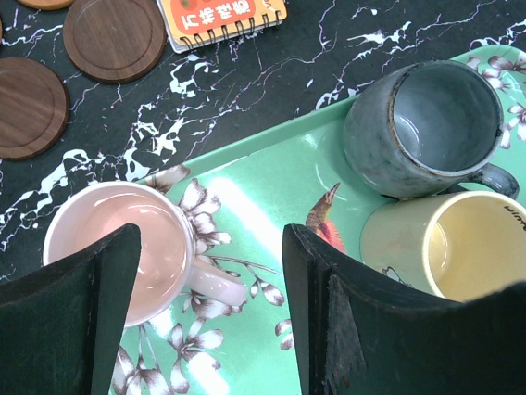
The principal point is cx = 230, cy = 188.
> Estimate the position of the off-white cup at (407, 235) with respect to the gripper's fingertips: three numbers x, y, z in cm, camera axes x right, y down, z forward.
(12.6, 1.4, 9.1)
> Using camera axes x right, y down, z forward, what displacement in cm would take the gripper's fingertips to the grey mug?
(17.2, -6.4, 16.1)
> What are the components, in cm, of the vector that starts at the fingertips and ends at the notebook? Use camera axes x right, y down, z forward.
(-1.0, -18.1, 17.0)
